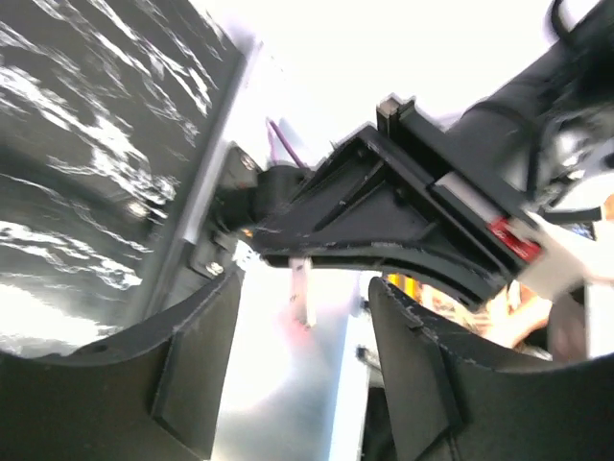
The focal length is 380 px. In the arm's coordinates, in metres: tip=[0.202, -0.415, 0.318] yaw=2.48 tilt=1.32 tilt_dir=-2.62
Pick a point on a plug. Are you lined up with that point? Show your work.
Plug: pixel (303, 288)
Spot straight below the gripper: (7, 302)
Offset right in the picture ≈ 0.042 m
Offset up in the picture ≈ 0.003 m
Picture right, in the arm's axes = (cos(yaw), sin(yaw)) = (cos(2.48), sin(2.48)) = (-0.789, 0.614)
Picture up, in the arm's axes = (-sin(yaw), cos(yaw)) = (-0.614, -0.789)
Move = offset right × picture right + offset up × picture up = 0.042 × (-0.789, 0.614) + 0.003 × (-0.614, -0.789) = (-0.035, 0.023) m
Goal = tip + move = (0.202, -0.415) + (-0.035, 0.023) = (0.167, -0.392) m
Length of the move = √((-0.035)² + 0.023²) = 0.042 m
Lined up (within 0.02 m)? 0.042 ≥ 0.02, so no
